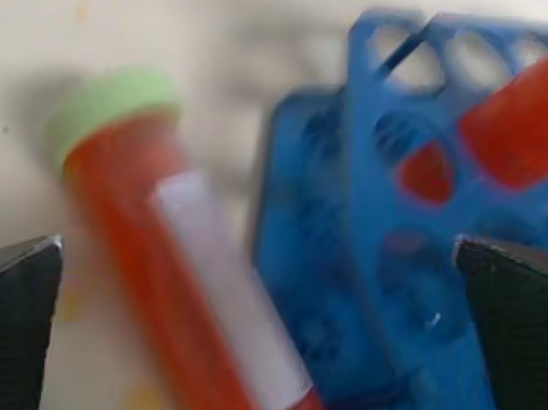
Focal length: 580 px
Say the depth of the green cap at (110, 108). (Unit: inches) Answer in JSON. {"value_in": 5.5}
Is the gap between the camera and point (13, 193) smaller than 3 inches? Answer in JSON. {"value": false}
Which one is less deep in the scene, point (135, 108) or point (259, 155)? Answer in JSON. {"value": "point (135, 108)"}
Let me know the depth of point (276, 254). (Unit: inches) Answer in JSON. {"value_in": 6.2}
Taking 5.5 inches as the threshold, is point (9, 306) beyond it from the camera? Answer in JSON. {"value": false}
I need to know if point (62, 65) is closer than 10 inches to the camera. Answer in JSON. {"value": true}
